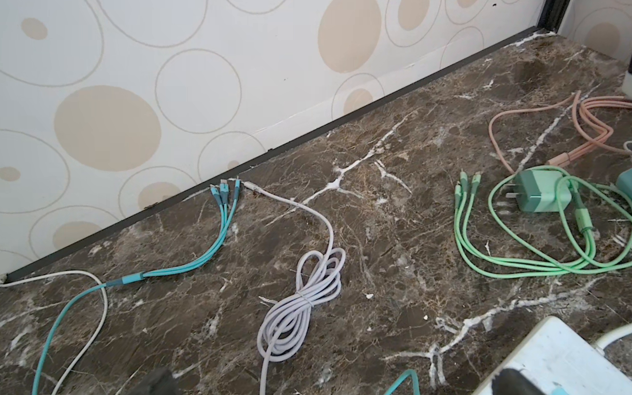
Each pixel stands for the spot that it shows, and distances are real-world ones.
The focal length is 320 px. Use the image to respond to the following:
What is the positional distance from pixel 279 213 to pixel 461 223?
0.710ft

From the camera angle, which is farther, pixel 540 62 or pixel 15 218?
pixel 540 62

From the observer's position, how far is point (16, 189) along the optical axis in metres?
0.392

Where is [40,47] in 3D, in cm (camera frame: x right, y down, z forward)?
(-26.4, -13.5, 32.8)

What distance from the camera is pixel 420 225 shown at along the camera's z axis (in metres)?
0.361

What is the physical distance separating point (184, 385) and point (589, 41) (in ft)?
2.672

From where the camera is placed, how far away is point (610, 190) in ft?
1.139

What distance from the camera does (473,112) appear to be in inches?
18.23

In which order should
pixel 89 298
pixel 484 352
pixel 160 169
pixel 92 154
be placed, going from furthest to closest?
pixel 160 169
pixel 92 154
pixel 89 298
pixel 484 352

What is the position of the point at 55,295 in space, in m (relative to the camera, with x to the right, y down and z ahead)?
(-0.297, 0.105, 0.384)

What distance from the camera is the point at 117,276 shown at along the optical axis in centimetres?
38.6

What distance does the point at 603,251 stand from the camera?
30.6cm

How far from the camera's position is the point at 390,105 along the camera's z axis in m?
0.501

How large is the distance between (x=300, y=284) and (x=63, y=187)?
320 mm

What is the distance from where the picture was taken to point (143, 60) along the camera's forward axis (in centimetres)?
37.4

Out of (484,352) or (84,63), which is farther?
(84,63)

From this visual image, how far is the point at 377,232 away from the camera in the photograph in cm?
36.4

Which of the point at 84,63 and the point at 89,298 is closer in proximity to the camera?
the point at 84,63

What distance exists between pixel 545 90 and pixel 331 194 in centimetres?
36.2

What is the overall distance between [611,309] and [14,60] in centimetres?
59.9

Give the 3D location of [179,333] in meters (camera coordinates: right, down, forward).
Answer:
(-0.137, 0.128, 0.330)

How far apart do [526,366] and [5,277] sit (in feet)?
1.929

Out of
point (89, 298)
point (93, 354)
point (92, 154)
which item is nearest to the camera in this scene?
point (93, 354)
